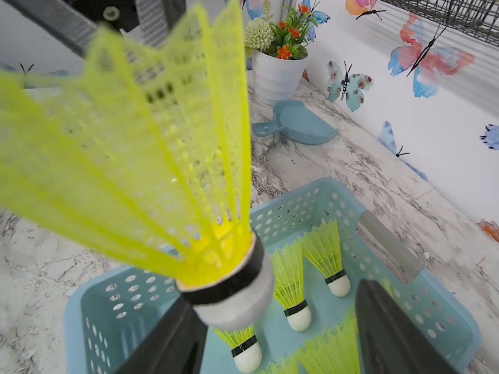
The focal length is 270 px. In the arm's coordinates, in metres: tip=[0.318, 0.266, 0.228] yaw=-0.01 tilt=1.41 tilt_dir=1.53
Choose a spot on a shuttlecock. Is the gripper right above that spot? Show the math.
Shuttlecock: at (322, 253)
Going straight down, the gripper lands: below the image
Gap right in the image ≈ 0.091 m
Gap up in the image ≈ 0.144 m
Image right, in the arm's axes = (cos(yaw), sin(yaw)) = (cos(-0.01), sin(-0.01)) = (1.000, -0.010)
Image up, in the arm's axes = (-sin(yaw), cos(yaw)) = (0.010, 1.000)
Move = gap right × image right + gap up × image up = 0.091 × (1.000, -0.010) + 0.144 × (0.010, 1.000) = (0.092, 0.143) m
New position = tip + move = (0.318, 0.266) + (0.092, 0.143) = (0.410, 0.409) m
Distance to move = √(0.092² + 0.143²) = 0.170 m
Lined up (within 0.02 m)? 0.170 ≥ 0.02, so no
